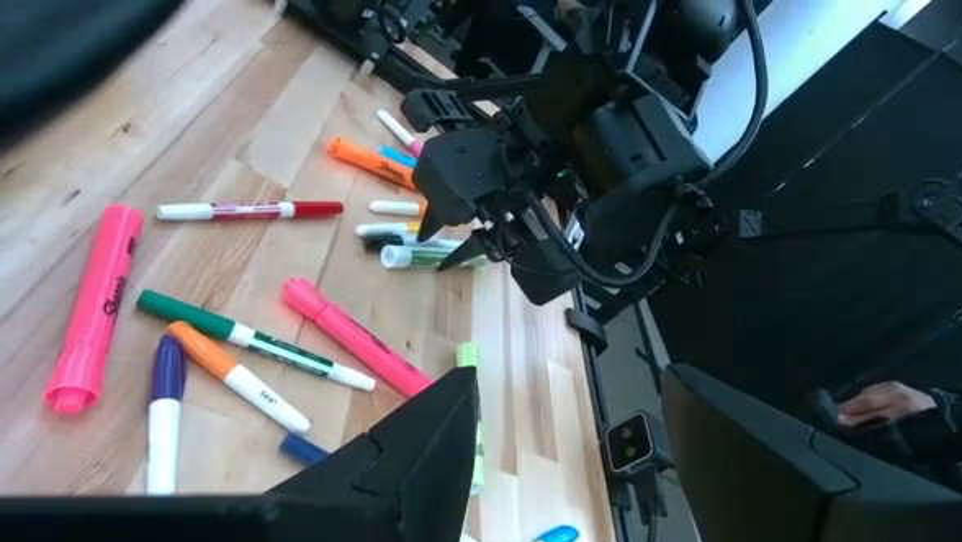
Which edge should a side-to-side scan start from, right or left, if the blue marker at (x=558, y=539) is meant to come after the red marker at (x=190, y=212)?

left

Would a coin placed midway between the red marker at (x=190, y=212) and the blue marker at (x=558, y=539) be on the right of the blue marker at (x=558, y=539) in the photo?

no

